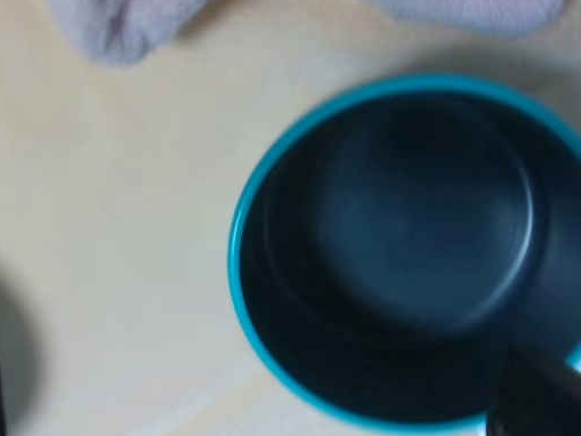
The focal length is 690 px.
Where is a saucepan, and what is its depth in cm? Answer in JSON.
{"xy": [410, 245], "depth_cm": 26.4}
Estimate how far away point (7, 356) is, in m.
0.298
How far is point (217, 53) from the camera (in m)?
0.265
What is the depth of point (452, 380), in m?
0.244
